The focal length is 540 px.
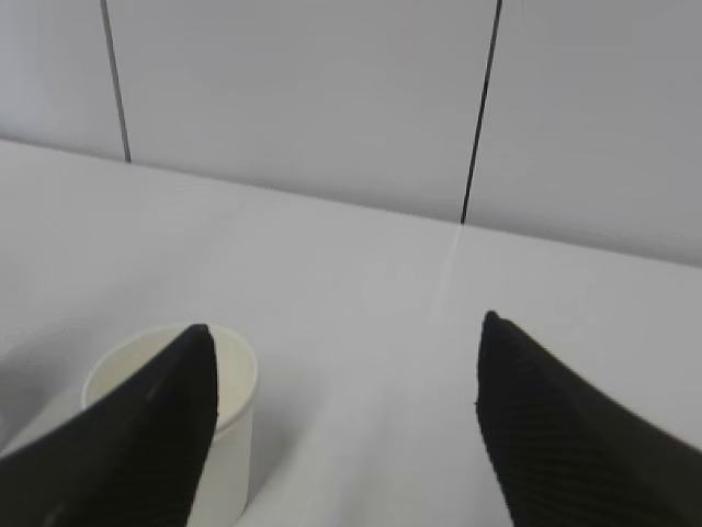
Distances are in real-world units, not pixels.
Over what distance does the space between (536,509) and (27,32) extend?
2.481 ft

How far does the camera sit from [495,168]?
54.3 centimetres

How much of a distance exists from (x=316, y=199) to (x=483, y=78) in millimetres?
229

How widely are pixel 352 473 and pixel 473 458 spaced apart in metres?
0.07

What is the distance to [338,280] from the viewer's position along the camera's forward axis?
48.0cm

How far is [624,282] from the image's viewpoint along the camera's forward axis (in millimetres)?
492

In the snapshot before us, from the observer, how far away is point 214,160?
2.102 feet

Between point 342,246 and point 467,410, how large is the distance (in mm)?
228

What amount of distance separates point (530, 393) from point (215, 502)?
0.659ft

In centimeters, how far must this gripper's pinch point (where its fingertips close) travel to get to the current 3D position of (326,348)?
28.2

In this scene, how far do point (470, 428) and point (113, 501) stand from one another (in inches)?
11.74

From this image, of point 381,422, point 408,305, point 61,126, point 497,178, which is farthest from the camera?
point 61,126

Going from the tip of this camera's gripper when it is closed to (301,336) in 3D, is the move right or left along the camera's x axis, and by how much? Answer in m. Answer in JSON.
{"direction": "left", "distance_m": 0.039}

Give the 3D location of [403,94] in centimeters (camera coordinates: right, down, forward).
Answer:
(4.9, -14.7, 53.4)

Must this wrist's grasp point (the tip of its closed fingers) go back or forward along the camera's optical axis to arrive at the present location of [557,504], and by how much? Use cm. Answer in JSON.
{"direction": "back", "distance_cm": 3.8}

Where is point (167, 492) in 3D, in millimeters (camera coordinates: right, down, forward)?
(-31, 41, 90)

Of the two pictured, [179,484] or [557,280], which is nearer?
[179,484]

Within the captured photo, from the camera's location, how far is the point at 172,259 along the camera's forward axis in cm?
50.3

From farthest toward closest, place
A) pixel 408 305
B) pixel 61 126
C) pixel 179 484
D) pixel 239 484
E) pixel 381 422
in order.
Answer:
pixel 61 126 > pixel 408 305 > pixel 381 422 > pixel 239 484 > pixel 179 484

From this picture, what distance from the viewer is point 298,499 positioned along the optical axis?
0.29 meters

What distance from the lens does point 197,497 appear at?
0.757 feet

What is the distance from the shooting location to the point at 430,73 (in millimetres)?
515

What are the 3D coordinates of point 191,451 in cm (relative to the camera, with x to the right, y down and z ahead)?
(-3.0, 3.9, 10.2)

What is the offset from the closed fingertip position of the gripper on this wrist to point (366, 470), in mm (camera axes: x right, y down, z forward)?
(9, 103, 186)

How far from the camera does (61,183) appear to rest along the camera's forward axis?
2.115 ft

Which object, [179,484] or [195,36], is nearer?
[179,484]
